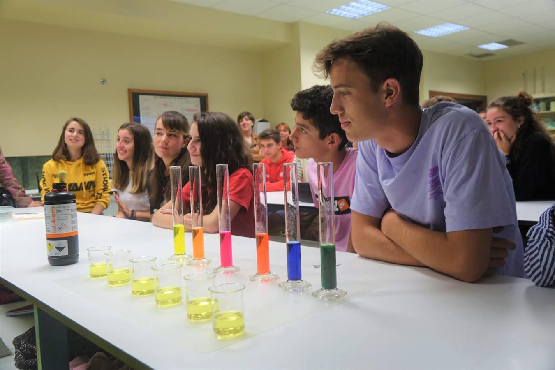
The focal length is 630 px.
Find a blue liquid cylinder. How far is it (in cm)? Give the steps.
Pixel: (293, 260)
Edge pixels: (293, 241), (294, 280)
Size in pixels = √((294 - 293)² + (280 - 241)²) = 39 px
Physical size ≈ 7.5 cm
Distance from the camera = focal length × physical size / size in pixels = 630 × 7.5 / 39 = 121.2 cm
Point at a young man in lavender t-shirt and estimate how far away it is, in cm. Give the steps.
Pixel: (420, 166)
Edge pixels: (347, 37), (482, 274)
Size in pixels = √((482 - 347)² + (274 - 37)²) = 273 px
Physical size ≈ 60.3 cm
Distance from the camera = focal length × physical size / size in pixels = 630 × 60.3 / 273 = 139.2 cm
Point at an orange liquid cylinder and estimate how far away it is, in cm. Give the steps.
Pixel: (262, 253)
Edge pixels: (262, 232), (263, 274)
Size in pixels = √((263 - 262)² + (274 - 232)²) = 42 px
Physical size ≈ 8.5 cm
Distance from the camera = focal length × physical size / size in pixels = 630 × 8.5 / 42 = 127.5 cm
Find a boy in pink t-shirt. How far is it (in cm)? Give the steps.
Pixel: (326, 148)
Edge pixels: (311, 88), (349, 251)
Size in pixels = √((349 - 311)² + (251 - 88)²) = 167 px
Physical size ≈ 52.2 cm
Distance from the camera = focal length × physical size / size in pixels = 630 × 52.2 / 167 = 196.9 cm
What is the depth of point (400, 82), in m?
1.390
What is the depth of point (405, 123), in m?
1.403
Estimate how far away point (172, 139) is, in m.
2.502
